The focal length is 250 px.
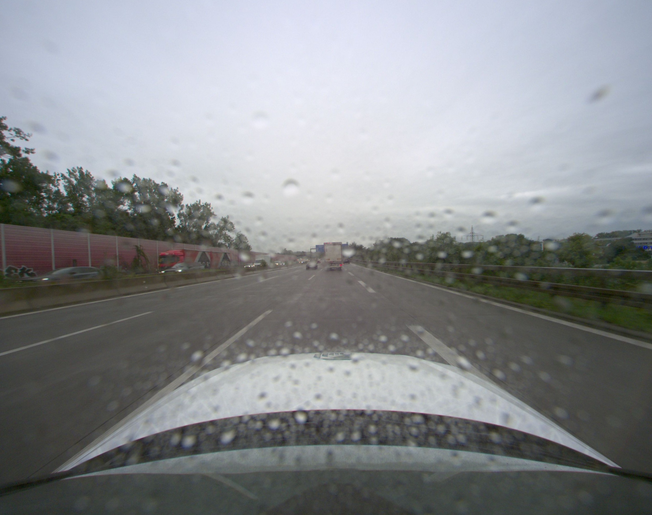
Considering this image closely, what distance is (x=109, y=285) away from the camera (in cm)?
1216

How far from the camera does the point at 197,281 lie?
19.6 metres

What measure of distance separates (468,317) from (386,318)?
202 cm

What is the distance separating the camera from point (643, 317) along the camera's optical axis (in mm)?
4818

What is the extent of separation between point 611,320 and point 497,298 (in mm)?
3310

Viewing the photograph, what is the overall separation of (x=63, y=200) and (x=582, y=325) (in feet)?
252

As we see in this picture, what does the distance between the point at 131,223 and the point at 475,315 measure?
2053 inches

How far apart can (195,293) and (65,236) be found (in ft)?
96.7

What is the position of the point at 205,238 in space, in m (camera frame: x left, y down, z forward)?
(31.01, -4.86, 65.28)

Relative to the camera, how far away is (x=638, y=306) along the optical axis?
15.9ft

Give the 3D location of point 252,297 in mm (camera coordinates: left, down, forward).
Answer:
(3158, 1694, 10815)

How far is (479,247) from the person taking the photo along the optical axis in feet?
61.1

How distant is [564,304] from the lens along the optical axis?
6445 millimetres

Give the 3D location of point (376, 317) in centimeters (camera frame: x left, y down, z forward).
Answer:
(-129, 151, 627)

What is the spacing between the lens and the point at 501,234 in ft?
82.1

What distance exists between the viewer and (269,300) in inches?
383

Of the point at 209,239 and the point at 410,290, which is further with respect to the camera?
the point at 209,239

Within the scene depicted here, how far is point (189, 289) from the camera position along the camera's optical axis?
14.8m

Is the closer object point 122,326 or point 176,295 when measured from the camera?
point 122,326

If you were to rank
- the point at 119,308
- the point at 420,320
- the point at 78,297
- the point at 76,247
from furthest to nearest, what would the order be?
the point at 76,247 > the point at 78,297 > the point at 119,308 > the point at 420,320

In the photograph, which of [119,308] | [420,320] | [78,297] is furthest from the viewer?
[78,297]

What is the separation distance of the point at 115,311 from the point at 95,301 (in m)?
4.14

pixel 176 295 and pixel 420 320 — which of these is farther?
pixel 176 295
